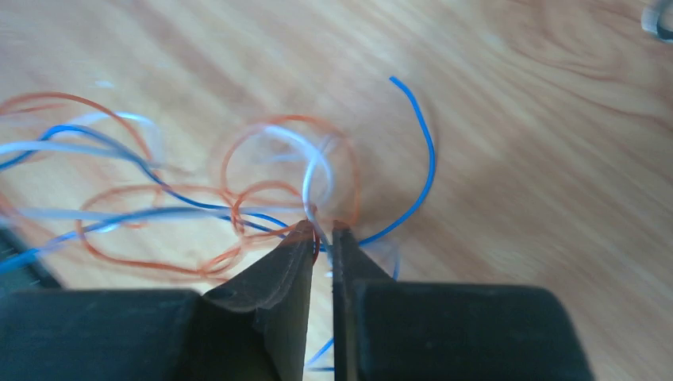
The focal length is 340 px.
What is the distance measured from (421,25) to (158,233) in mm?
202

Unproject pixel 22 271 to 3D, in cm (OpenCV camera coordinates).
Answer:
(-31.3, 8.4, 34.0)

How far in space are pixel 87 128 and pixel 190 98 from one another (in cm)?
10.3

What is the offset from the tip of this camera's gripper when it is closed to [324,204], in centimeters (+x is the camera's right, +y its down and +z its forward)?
(0.2, -1.0, 1.2)

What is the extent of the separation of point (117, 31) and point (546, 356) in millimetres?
237

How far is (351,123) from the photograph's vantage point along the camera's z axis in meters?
0.14

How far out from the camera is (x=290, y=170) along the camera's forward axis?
0.17m

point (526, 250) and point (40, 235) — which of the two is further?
point (40, 235)

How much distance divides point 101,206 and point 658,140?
12.11 inches

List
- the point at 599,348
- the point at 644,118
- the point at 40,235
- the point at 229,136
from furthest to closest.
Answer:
the point at 40,235 > the point at 229,136 > the point at 599,348 > the point at 644,118

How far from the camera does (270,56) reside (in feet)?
0.50

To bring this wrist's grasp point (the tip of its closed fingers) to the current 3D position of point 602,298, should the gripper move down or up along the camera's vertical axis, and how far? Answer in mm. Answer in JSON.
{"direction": "down", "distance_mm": 21}

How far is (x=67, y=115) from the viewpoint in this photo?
0.768 feet

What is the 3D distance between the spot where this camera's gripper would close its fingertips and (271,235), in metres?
0.04

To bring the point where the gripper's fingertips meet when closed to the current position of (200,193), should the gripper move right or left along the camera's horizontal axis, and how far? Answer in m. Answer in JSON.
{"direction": "left", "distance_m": 0.071}

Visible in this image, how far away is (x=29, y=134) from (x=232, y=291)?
0.29m

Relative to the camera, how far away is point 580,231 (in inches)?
4.65

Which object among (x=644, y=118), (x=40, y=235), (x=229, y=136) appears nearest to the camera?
(x=644, y=118)

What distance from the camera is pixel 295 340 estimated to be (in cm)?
9.5

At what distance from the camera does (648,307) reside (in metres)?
0.12

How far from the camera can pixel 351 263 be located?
0.09 m

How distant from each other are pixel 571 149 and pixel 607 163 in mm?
11

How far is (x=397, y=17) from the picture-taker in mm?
125

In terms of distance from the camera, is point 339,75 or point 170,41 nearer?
point 339,75

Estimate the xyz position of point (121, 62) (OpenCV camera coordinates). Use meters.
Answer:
(-0.122, -0.073, 0.195)

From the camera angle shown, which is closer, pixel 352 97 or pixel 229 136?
pixel 352 97

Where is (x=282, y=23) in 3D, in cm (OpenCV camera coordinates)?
(-2.1, -7.1, 14.5)
